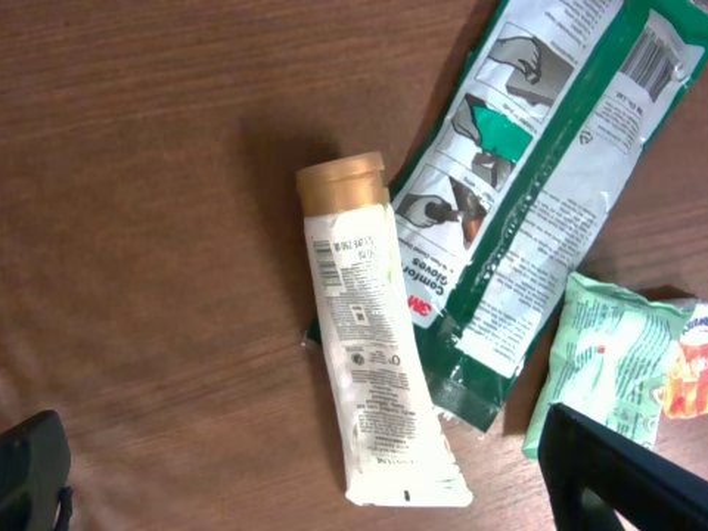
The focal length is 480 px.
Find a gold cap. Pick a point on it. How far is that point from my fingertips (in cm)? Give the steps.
Where the fingertips would meet: at (302, 435), depth ≈ 9.5 cm
Gold cap: at (339, 185), depth ≈ 24.0 cm
Forward = object depth - fingertip depth = 24.0 - 9.5 = 14.5 cm
Right of the fingertips ≈ 1.8 cm
Down from the fingertips ≈ -7.4 cm
Total distance = √(forward² + right² + down²) = √(14.5² + 1.8² + (-7.4)²) = 16.4 cm
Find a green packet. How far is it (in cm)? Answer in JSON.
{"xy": [615, 351], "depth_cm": 29.2}
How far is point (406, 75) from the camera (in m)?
0.29
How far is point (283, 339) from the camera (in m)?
0.29
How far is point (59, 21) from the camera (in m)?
0.26
